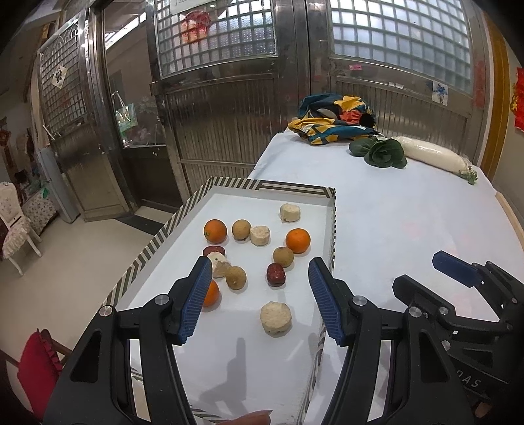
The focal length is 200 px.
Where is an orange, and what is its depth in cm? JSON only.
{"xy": [297, 238], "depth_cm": 24.5}
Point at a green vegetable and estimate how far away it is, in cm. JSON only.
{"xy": [383, 154], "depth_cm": 45.4}
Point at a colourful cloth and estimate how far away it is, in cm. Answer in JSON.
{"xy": [350, 115], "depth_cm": 57.5}
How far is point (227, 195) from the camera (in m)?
0.375
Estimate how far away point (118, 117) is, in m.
1.303
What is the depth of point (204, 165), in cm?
108.8
